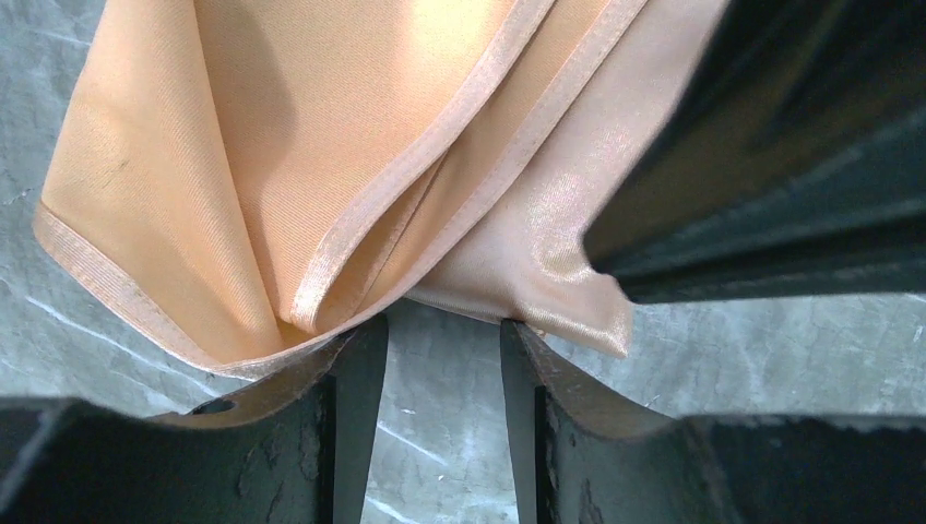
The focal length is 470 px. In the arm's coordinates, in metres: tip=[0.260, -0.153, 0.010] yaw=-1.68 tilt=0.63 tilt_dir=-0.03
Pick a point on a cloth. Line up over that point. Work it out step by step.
Cloth: pixel (325, 155)
Where the gripper would land: (443, 316)
Error right in the image ~ -0.032 m
Error up in the image ~ 0.050 m
Image right, in the arm's axes = (cos(yaw), sin(yaw)) = (cos(-1.68), sin(-1.68)) = (-0.109, -0.994)
Image up, in the arm's axes = (-sin(yaw), cos(yaw)) = (0.994, -0.109)
Move = error right * image right + error up * image up = -0.032 * (-0.109, -0.994) + 0.050 * (0.994, -0.109) = (0.053, 0.026) m
New position = tip + move = (0.260, -0.153) + (0.053, 0.026) = (0.313, -0.127) m
Length of the move = sqrt(0.053**2 + 0.026**2) = 0.059 m
Lined up already (within 0.02 m)? 0.059 >= 0.02, so no
